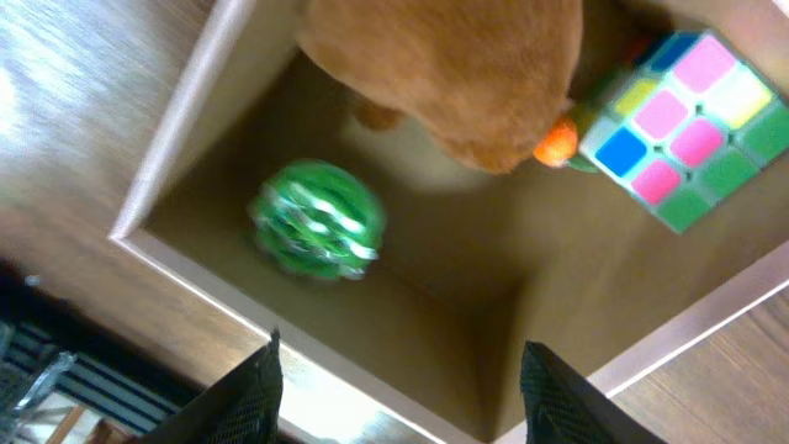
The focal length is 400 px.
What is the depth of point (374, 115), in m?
0.21
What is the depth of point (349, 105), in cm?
21.4
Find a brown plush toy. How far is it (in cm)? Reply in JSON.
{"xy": [461, 63], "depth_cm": 13.1}
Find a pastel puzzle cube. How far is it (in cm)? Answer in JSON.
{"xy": [686, 135], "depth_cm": 15.0}
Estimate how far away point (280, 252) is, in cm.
19.5
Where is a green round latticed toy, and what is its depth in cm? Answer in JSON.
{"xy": [318, 217], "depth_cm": 19.1}
